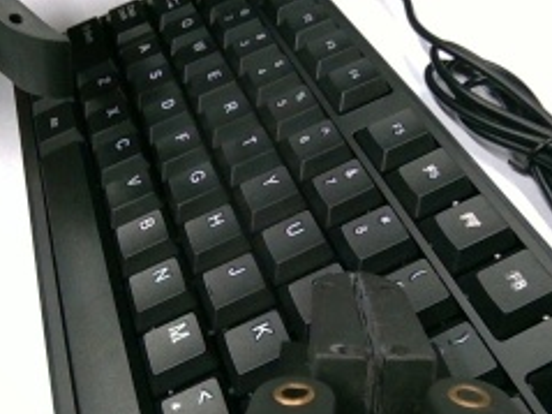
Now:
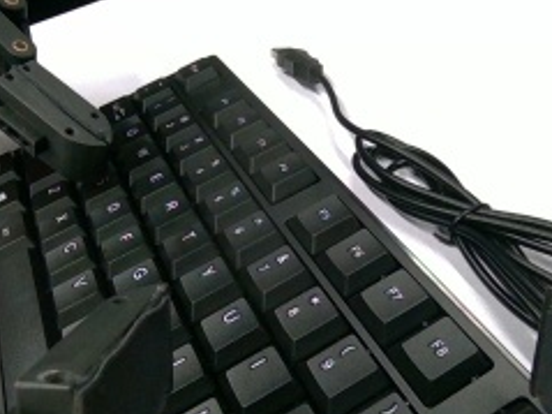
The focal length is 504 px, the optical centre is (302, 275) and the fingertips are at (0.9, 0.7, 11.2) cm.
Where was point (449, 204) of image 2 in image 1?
[531, 130]
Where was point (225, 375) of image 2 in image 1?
[287, 289]
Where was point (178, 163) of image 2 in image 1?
[238, 60]
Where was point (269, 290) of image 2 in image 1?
[335, 205]
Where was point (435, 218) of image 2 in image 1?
[513, 144]
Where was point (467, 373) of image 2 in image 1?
[543, 310]
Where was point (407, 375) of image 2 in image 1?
[478, 305]
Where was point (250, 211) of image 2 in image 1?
[316, 119]
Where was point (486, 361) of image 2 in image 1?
out of view
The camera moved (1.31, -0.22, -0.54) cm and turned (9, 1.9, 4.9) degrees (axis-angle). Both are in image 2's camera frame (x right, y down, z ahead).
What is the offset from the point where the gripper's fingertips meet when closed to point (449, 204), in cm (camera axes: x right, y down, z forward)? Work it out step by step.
Same point in image 1: (531, 130)
Lens distortion: small
With the camera's turn undone = (531, 130) rotated by (-9, -1.9, -4.9) degrees = (495, 197)
Parallax in x = 495 − 449 = 46 px
Pixels from centre = 495 − 302 = 193 px
Depth = (focal length × move right − pixels from centre × move ahead) / parallax = (504 × 1.31 − 193 × (-0.54)) / 46 = (660.24 − (-104.22)) / 46 = 764.46 / 46 = 16.6 cm
Right of the camera = (x − centre x) × depth / focal length = (449 − 302) × 16.6 / 504 = 4.8 cm
Down from the camera = (y − centre y) × depth / focal length = (204 − 275) × 16.6 / 504 = -2.3 cm
From the fingertips = (right, down, depth) − fingertips = (4.8, -2.3, 16.6) − (0.9, 0.7, 11.2) = (3.9, -3.0, 5.4) cm
If I closed now, would that point be between the fingertips? no
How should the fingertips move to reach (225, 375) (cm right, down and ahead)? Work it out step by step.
Same point in image 1: (287, 289)
Lens distortion: small
With the camera's turn undone = (287, 289) rotated by (-9, -1.9, -4.9) degrees = (275, 371)
Parallax in x = 275 − 225 = 50 px
Pixels from centre = 275 − 302 = -27 px
Depth = (focal length × move right − pixels from centre × move ahead) / parallax = (504 × 1.31 − (-27) × (-0.54)) / 50 = (660.24 − 14.58) / 50 = 645.66 / 50 = 12.9 cm
Right of the camera = (x − centre x) × depth / focal length = (225 − 302) × 12.9 / 504 = -2.0 cm
Down from the camera = (y − centre y) × depth / focal length = (375 − 275) × 12.9 / 504 = 2.6 cm
From the fingertips = (right, down, depth) − fingertips = (-2.0, 2.6, 12.9) − (0.9, 0.7, 11.2) = (-2.9, 1.9, 1.7) cm
If I closed now, would that point be between the fingertips? no
